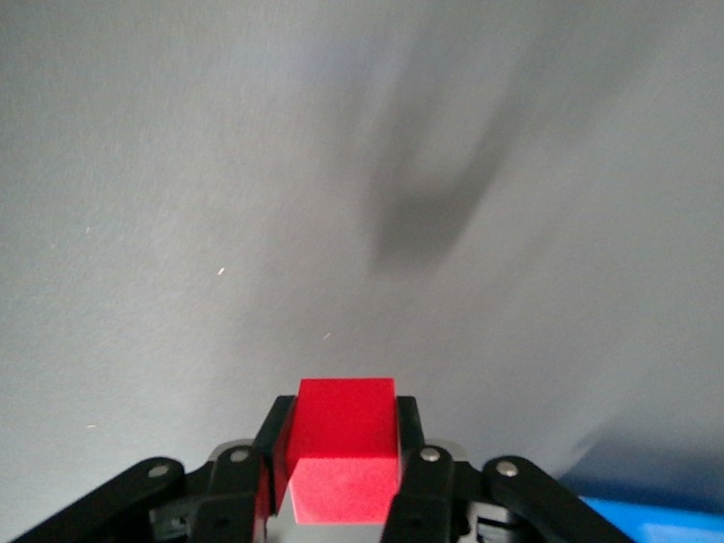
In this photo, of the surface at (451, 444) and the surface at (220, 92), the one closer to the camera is the surface at (220, 92).
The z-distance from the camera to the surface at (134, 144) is 19 centimeters.
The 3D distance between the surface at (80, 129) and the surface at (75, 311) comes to 10 centimeters.
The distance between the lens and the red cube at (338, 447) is 13 centimeters.
